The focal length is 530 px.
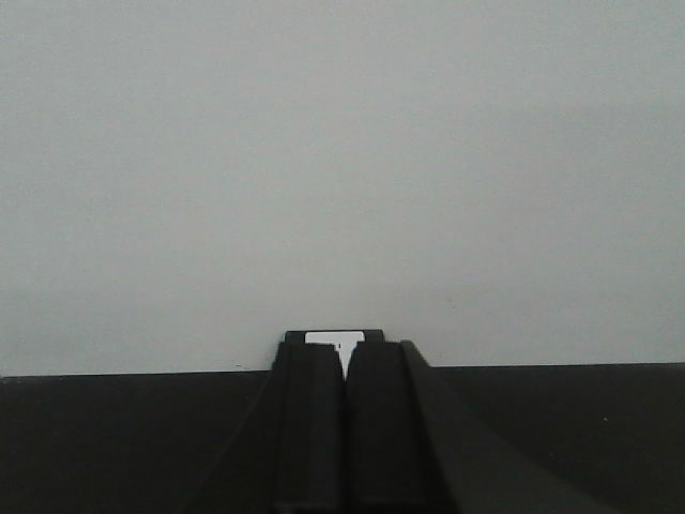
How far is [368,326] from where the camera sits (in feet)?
2.599

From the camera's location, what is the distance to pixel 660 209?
2.477 feet

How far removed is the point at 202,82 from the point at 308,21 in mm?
153

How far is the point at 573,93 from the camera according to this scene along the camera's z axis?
0.699m

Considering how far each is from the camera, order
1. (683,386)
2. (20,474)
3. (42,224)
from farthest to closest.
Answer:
1. (683,386)
2. (42,224)
3. (20,474)

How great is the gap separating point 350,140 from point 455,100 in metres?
0.146

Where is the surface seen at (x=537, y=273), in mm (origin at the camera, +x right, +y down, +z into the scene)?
(286, 49, 777)

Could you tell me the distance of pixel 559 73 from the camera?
2.263ft

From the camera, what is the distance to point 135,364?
0.796m

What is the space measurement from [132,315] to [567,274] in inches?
25.07

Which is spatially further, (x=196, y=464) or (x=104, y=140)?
(x=104, y=140)

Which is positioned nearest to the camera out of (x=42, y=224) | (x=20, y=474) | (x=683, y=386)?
(x=20, y=474)

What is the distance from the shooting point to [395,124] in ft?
2.296

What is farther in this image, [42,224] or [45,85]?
[42,224]

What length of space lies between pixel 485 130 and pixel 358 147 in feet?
0.562

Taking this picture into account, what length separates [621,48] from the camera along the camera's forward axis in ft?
2.244

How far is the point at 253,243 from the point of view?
0.743 m

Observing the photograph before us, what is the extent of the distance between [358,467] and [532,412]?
0.714m

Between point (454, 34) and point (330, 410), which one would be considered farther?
point (454, 34)

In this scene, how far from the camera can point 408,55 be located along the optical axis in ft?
2.210

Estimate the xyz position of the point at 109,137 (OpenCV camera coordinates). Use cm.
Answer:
(-30.0, -13.3, 68.9)

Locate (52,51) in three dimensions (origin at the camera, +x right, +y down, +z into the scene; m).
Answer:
(-0.354, -0.231, 0.653)

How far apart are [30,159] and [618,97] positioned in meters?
0.772
